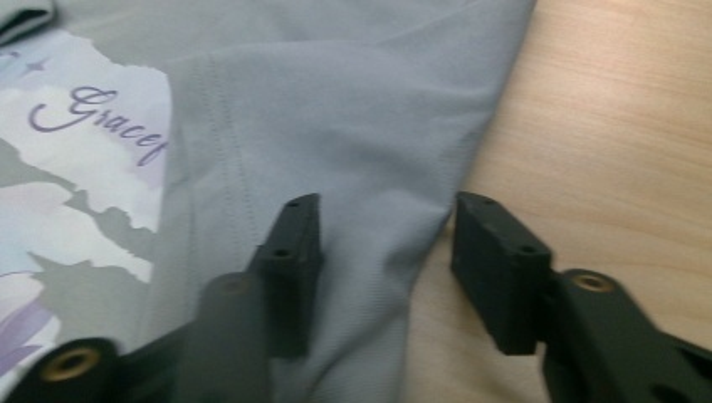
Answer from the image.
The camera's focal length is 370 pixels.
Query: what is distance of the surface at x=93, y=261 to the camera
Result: It's roughly 11.3 cm from the lens.
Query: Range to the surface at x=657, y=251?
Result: About 10.8 cm from the camera.
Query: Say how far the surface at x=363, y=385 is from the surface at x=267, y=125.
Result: It comes to 8.2 cm.
